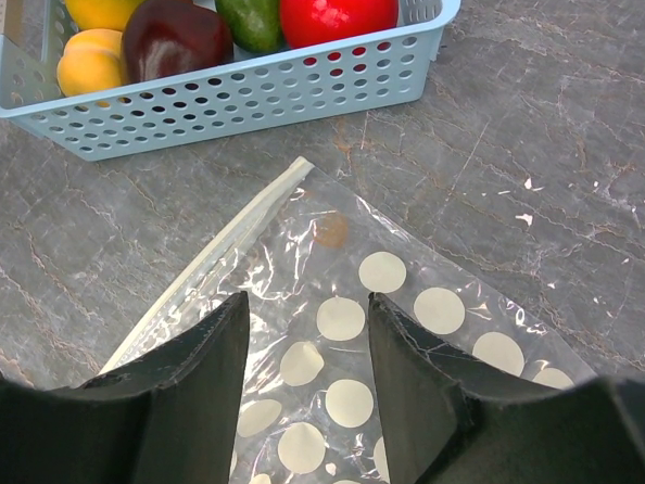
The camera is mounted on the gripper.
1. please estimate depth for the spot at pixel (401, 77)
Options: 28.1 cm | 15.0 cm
28.1 cm
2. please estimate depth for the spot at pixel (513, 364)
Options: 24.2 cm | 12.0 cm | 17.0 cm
24.2 cm
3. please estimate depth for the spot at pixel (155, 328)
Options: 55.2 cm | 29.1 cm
29.1 cm
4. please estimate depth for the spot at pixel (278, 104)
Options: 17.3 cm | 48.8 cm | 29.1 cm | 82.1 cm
29.1 cm
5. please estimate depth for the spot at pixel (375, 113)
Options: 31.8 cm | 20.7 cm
31.8 cm
